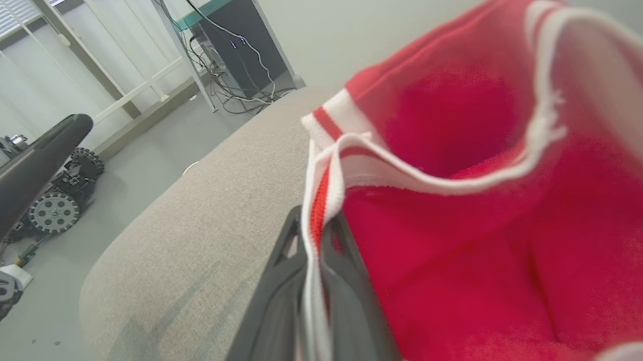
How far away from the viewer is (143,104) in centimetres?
224.4

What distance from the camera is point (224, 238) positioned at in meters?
0.324

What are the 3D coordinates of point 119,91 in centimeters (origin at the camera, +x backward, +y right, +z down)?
(-214.3, -135.4, -60.0)

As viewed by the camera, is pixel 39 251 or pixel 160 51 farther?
pixel 160 51

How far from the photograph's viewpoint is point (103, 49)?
6.726 ft

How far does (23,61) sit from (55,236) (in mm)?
1101

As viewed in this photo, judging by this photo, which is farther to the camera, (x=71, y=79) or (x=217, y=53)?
(x=71, y=79)

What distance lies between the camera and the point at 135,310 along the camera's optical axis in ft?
1.017

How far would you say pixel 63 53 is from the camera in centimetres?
191.6

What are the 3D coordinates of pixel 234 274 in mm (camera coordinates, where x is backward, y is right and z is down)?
(-279, -75, 80)

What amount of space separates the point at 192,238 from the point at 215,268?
77 millimetres

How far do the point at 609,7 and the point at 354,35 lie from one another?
0.478 metres

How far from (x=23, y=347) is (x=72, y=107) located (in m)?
1.528

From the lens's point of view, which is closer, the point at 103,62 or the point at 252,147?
the point at 252,147

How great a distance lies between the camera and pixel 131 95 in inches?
84.47

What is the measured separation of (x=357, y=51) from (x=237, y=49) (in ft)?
3.141

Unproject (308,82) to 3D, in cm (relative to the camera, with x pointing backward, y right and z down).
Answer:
(-103.3, -4.5, -30.9)

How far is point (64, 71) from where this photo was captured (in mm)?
1913

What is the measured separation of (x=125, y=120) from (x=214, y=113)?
84.5 centimetres

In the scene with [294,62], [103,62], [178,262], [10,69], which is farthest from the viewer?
[103,62]

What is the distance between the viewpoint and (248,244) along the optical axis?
0.981 feet

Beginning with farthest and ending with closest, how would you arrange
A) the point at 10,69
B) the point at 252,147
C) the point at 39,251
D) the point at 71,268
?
the point at 10,69 → the point at 39,251 → the point at 71,268 → the point at 252,147

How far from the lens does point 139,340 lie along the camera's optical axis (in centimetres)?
27.8
